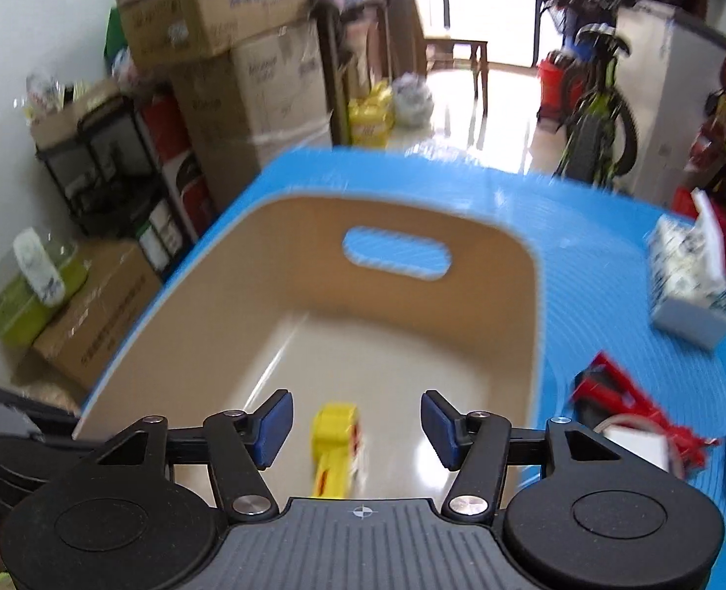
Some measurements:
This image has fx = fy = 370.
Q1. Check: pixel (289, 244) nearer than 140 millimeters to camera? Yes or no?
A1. no

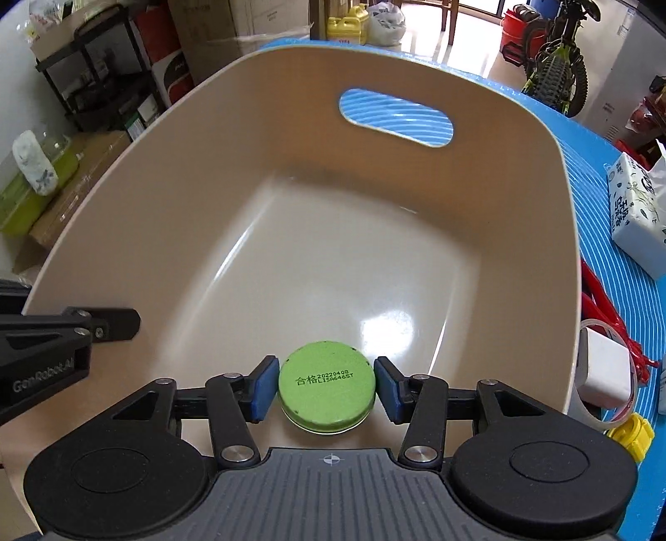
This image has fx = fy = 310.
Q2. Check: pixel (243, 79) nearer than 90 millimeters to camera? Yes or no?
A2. no

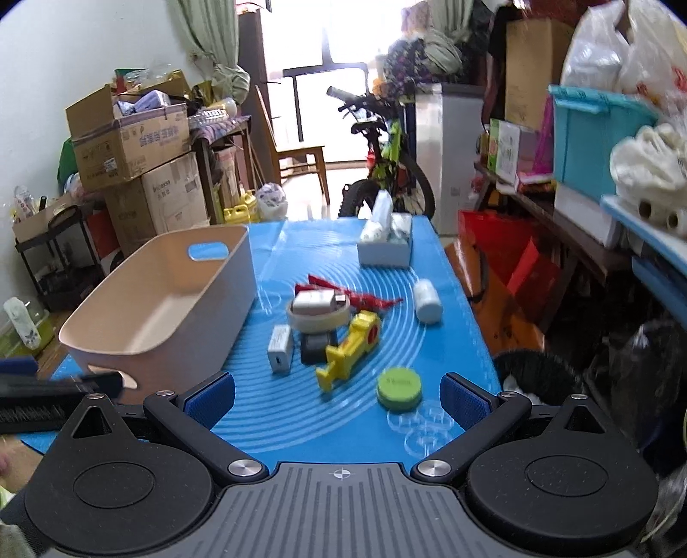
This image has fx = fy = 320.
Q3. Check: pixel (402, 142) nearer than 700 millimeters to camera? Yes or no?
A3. no

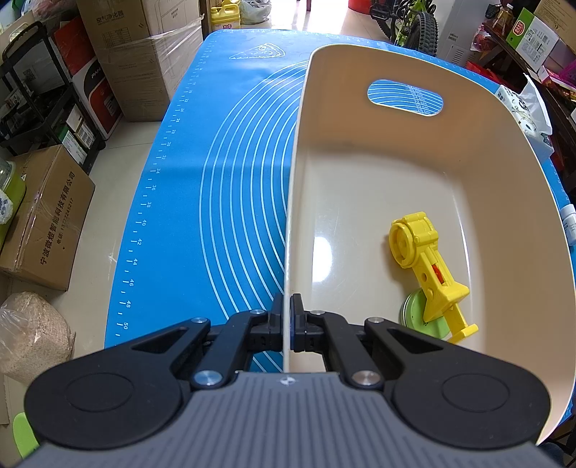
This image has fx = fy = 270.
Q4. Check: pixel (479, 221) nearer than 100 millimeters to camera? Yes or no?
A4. no

